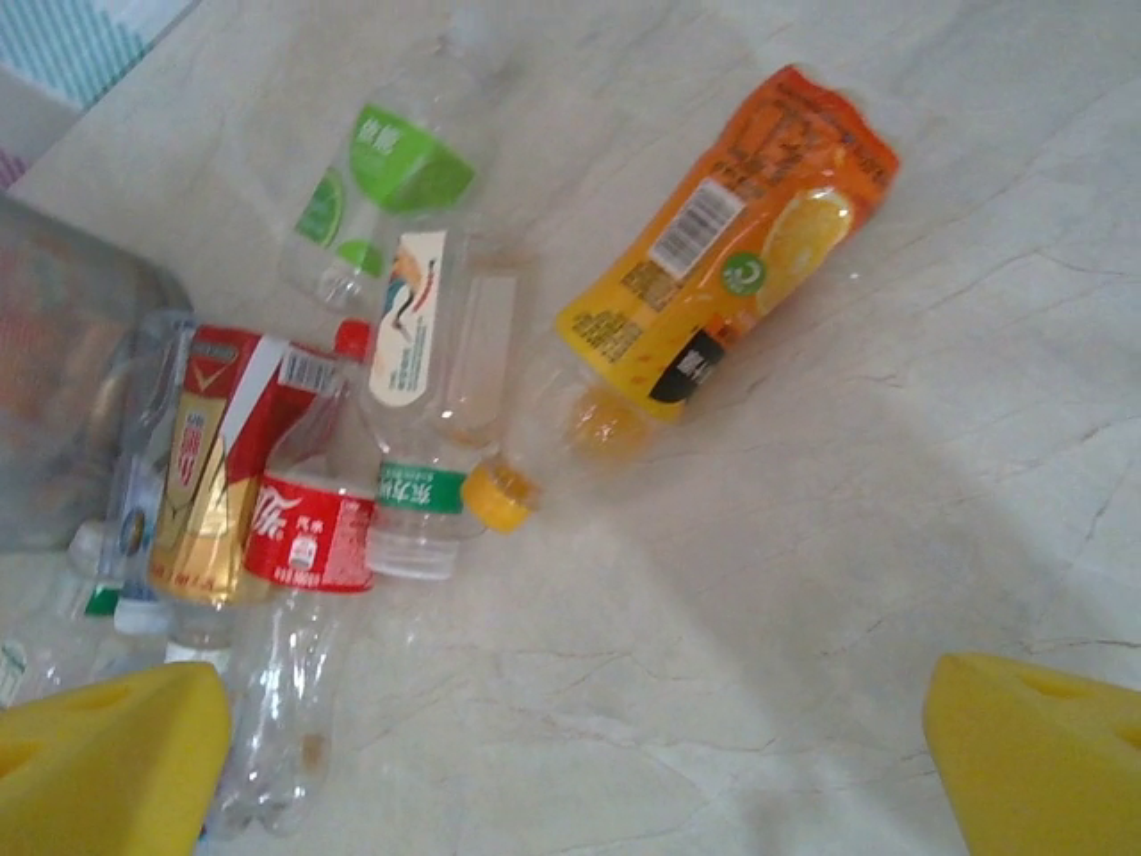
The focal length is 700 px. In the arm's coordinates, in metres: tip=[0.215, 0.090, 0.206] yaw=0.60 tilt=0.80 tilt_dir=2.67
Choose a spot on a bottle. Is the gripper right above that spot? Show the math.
Bottle: at (418, 150)
Where the gripper would land: (805, 624)
Offset right in the picture ≈ -0.145 m
Offset up in the picture ≈ 0.213 m
Picture right, in the arm's axes = (cos(yaw), sin(yaw)) = (cos(0.60), sin(0.60)) = (0.825, 0.565)
Picture up, in the arm's axes = (-sin(yaw), cos(yaw)) = (-0.565, 0.825)
Move = offset right × picture right + offset up × picture up = -0.145 × (0.825, 0.565) + 0.213 × (-0.565, 0.825) = (-0.240, 0.094) m
New position = tip + move = (0.215, 0.090) + (-0.240, 0.094) = (-0.025, 0.184) m
Distance to move = √((-0.240)² + 0.094²) = 0.258 m
Lined up (within 0.02 m)? 0.258 ≥ 0.02, so no
